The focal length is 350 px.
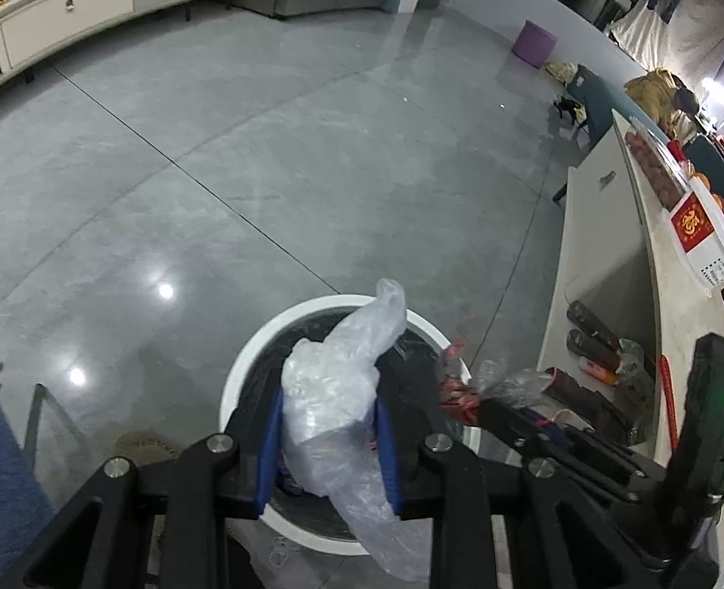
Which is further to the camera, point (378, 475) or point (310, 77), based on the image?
point (310, 77)

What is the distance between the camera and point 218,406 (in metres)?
0.49

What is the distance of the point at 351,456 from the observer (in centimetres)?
9.4

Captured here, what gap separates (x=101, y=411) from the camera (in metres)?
0.41

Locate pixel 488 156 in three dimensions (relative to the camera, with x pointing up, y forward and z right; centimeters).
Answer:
(46.3, 106.4, 44.2)

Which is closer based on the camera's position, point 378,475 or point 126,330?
point 378,475

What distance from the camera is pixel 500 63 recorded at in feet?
5.98

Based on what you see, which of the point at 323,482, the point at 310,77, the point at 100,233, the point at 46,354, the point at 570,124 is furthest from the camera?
the point at 570,124

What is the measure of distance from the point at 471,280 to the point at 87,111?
3.838 ft

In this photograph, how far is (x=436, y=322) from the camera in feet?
2.24

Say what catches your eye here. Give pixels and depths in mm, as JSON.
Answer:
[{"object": "glossy grey tiled floor", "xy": [277, 143], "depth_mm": 790}, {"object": "pale counter", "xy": [610, 244], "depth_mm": 549}]

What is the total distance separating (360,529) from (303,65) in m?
1.31

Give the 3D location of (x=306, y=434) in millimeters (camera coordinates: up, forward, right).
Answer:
(-38, 87, -14)

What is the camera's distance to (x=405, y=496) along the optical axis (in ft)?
0.21

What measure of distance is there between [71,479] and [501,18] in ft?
12.91

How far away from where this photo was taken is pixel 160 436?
428 millimetres

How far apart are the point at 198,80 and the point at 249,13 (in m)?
0.78

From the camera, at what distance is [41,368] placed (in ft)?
1.30
